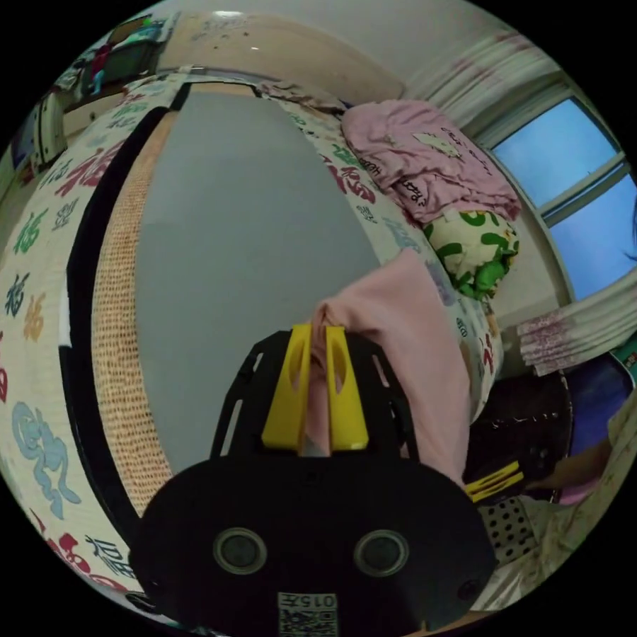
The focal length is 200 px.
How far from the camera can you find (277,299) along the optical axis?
1.063ft

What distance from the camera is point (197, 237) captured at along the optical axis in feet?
0.95

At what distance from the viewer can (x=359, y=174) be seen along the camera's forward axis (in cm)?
70.7

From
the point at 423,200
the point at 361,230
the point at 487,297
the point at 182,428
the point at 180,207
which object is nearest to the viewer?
the point at 182,428

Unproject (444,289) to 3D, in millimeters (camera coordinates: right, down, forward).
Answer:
(522, -122, 723)

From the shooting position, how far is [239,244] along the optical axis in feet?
1.06

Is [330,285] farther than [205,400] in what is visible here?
Yes

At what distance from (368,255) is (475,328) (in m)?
0.79

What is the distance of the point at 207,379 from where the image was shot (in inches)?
9.23

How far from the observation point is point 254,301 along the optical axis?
0.995 feet

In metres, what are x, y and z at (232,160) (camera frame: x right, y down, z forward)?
(-0.217, -0.403, 0.382)

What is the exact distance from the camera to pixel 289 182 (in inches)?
17.76

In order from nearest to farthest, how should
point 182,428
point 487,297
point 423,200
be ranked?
point 182,428 → point 423,200 → point 487,297

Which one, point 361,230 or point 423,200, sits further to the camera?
point 423,200

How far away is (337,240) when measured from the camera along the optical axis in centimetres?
45.8

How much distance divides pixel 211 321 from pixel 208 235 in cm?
16.0

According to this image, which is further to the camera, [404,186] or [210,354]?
[404,186]

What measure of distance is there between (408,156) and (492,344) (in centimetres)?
113.4

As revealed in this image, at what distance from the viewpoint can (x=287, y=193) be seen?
43.3 centimetres

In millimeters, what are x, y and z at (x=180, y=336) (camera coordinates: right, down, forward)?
(-191, 24, 234)

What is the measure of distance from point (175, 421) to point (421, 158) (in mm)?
1217

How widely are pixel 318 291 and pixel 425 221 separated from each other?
0.78 meters

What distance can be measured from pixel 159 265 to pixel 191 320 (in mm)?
111
